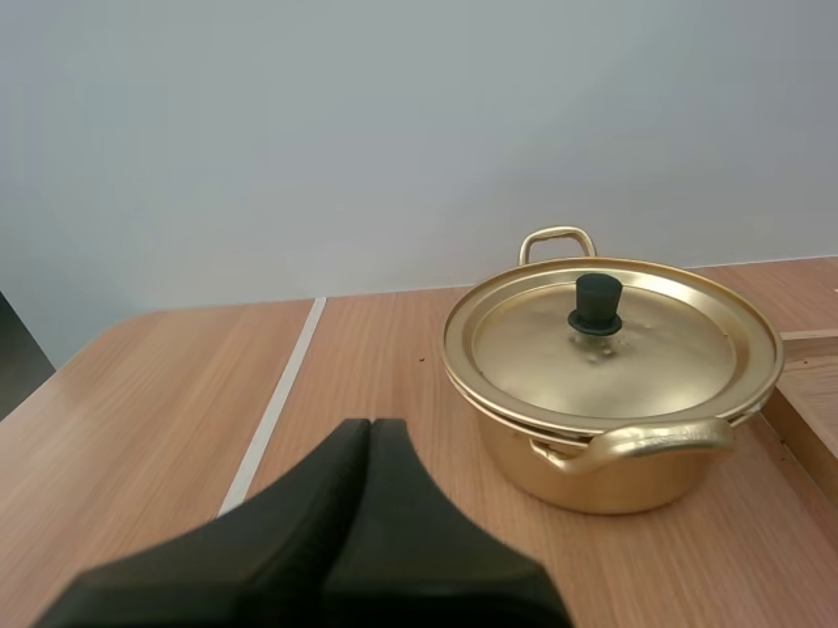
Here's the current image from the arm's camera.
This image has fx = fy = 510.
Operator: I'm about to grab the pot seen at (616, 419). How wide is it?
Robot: Around 164 mm, I'd say.
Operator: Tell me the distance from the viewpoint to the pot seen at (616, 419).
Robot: Looks like 215 mm.
